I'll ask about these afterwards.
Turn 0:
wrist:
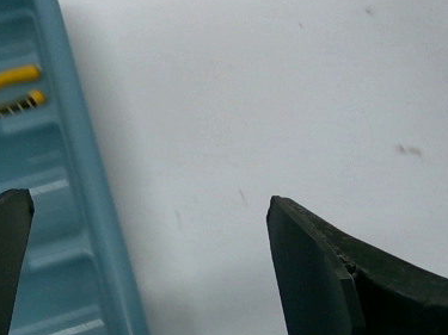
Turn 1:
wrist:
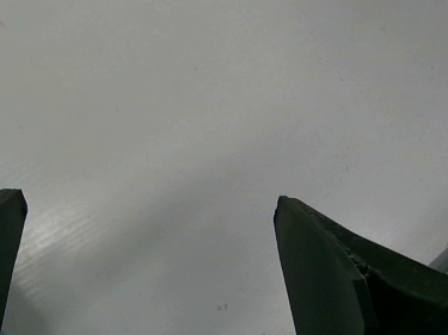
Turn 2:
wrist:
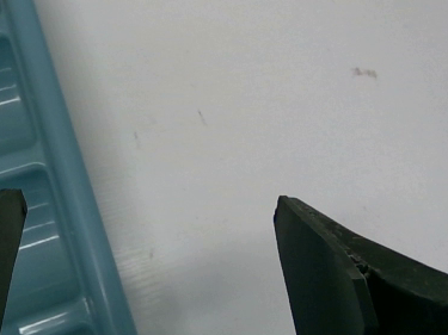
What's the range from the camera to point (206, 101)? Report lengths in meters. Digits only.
0.44
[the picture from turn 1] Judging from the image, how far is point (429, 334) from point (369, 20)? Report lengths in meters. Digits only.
0.45
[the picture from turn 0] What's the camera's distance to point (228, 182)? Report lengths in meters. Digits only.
0.45
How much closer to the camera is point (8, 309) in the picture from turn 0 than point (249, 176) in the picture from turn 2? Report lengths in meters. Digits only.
0.30
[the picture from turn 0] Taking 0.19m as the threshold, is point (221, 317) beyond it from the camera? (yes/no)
yes
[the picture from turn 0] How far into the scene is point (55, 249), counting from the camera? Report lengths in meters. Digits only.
0.36
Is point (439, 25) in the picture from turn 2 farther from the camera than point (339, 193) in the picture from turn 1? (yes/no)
yes
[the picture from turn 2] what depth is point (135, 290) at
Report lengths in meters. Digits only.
0.38
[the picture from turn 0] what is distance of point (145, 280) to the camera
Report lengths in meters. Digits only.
0.41
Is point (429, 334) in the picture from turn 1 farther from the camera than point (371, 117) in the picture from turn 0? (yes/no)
no
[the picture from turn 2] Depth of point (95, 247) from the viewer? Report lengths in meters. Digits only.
0.30
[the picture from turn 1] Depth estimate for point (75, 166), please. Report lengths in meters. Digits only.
0.36
